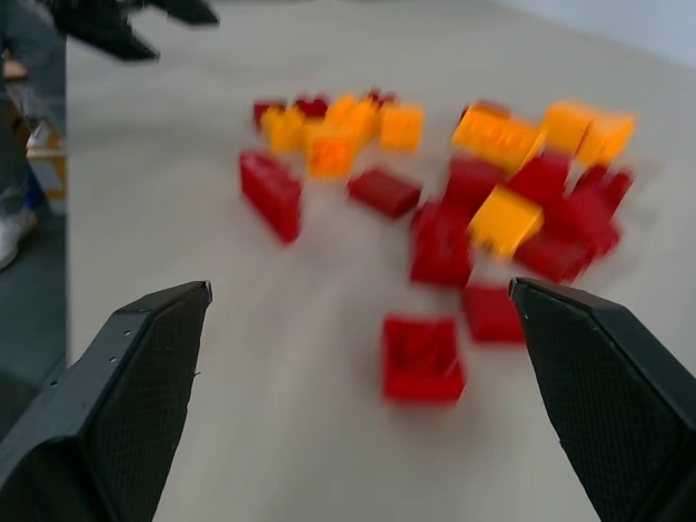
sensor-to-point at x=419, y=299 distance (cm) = 23.0
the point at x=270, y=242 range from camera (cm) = 26.1
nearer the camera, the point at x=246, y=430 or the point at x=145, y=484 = point at x=145, y=484
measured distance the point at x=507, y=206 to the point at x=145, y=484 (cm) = 23.6
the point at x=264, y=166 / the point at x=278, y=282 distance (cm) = 7.5
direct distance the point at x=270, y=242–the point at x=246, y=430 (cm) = 11.8
